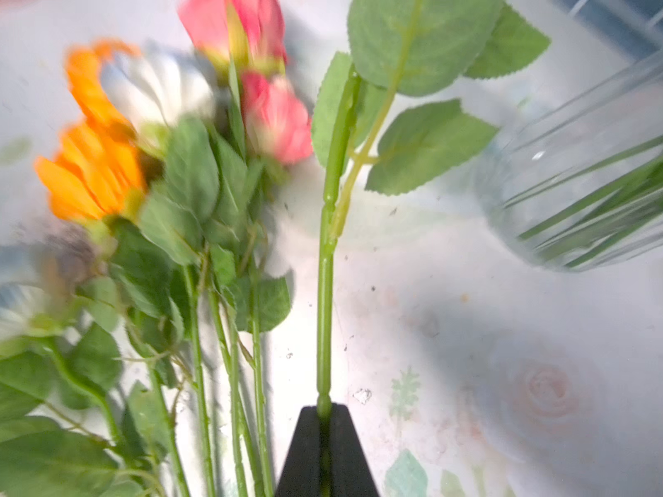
<question>What depth would a depth sensor at the camera report for point x=573, y=211?
A: 9.9 centimetres
B: 19.6 centimetres</question>
<answer>B: 19.6 centimetres</answer>
<question>Distance of point x=17, y=302 from the lens?
A: 32.6 centimetres
B: 71.5 centimetres
C: 14.9 centimetres</question>
<answer>C: 14.9 centimetres</answer>
<question>Which is nearer to us in this shot, point x=630, y=394 or point x=242, y=168?
A: point x=630, y=394
B: point x=242, y=168</question>
<answer>B: point x=242, y=168</answer>
<question>What's the spatial distance between point x=573, y=211 and point x=296, y=107?
A: 20.0 centimetres
B: 10.0 centimetres
C: 5.0 centimetres
D: 2.5 centimetres</question>
<answer>A: 20.0 centimetres</answer>
<question>Give the 3D distance separating point x=242, y=168 and point x=17, y=302.
A: 24.7 centimetres
B: 14.7 centimetres</question>
<answer>B: 14.7 centimetres</answer>
<question>Is point x=198, y=141 further back in the scene than point x=399, y=446?
A: No
B: Yes</question>
<answer>A: No</answer>
